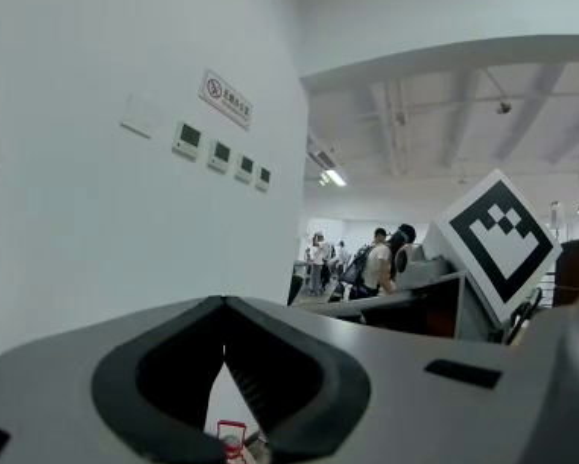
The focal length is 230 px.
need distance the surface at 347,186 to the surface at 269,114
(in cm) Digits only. 509.6
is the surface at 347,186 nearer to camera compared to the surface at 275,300 Nope
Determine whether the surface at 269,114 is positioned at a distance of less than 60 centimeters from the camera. Nope
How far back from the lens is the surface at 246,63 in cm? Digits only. 75.3
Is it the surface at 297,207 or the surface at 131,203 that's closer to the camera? surface at 131,203
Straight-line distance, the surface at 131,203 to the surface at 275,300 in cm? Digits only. 82.3
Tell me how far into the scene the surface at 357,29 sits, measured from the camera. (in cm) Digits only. 110.4
